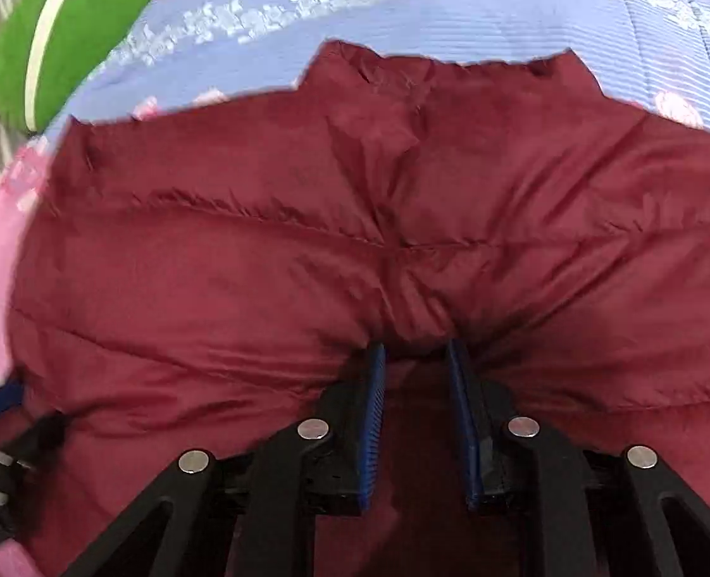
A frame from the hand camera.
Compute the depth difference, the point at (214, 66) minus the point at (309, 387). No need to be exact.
9 in

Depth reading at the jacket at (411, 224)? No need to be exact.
5 in

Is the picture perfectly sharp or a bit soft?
A bit soft

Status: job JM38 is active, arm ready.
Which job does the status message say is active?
JM38

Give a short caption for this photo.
Gripper over a dark red puffer jacket

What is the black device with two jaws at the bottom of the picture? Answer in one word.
Gripper

